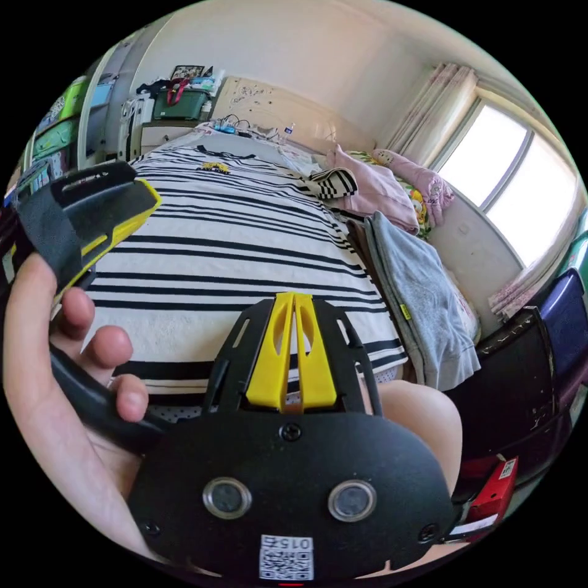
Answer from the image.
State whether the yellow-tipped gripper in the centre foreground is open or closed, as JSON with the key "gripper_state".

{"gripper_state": "closed"}

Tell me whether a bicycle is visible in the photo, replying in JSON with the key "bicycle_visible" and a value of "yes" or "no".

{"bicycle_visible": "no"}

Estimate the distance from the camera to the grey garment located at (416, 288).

about 35.0 cm

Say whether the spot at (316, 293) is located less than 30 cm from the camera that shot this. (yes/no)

yes

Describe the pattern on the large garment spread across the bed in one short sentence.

It has black horizontal stripes on a white background.

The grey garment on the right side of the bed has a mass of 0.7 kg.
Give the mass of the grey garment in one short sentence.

The grey garment has a mass of 0.7 kg.

